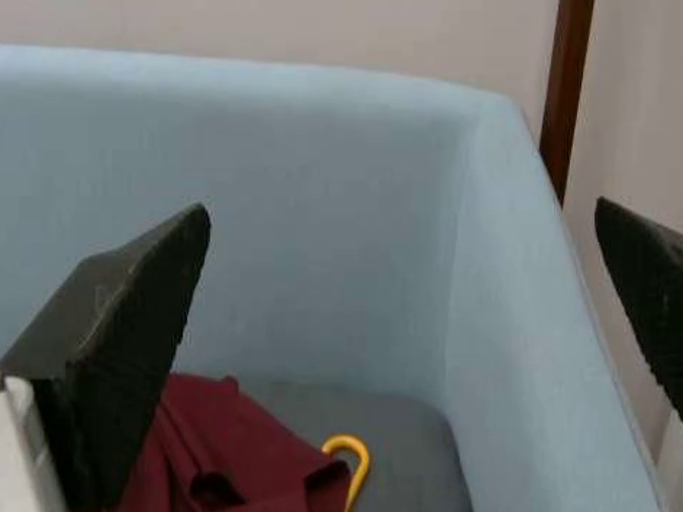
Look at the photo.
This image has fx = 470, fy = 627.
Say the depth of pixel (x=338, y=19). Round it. 49 centimeters
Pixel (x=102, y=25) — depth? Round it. 53 centimeters
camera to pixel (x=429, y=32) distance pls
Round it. 49 centimeters
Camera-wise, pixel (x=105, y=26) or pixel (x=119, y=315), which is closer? Pixel (x=119, y=315)
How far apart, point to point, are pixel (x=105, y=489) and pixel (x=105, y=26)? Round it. 55 centimeters
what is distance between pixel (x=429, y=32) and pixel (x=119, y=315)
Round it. 46 centimeters
